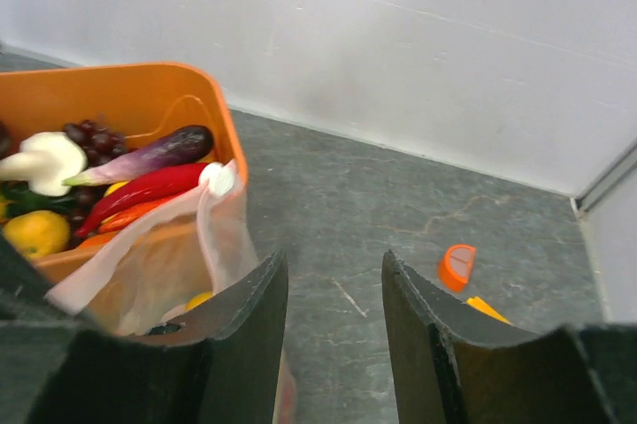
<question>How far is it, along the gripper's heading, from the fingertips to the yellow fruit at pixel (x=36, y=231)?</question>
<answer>Still 16.3 cm.</answer>
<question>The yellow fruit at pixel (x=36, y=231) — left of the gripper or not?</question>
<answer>yes</answer>
